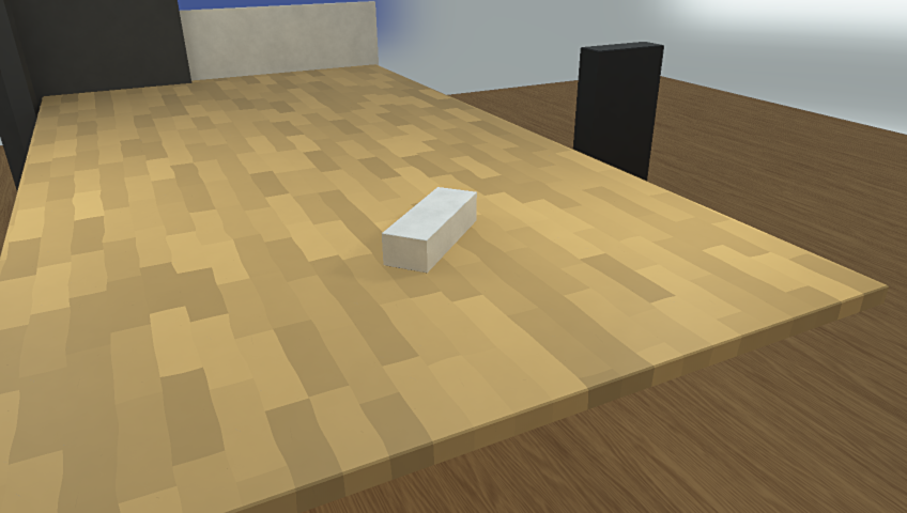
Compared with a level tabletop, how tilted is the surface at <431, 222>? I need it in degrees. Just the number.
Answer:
0
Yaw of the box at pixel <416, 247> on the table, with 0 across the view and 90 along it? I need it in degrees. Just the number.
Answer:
69
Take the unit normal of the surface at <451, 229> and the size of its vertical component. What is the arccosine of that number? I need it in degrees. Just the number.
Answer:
90
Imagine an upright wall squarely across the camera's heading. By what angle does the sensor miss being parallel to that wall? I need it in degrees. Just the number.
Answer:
26
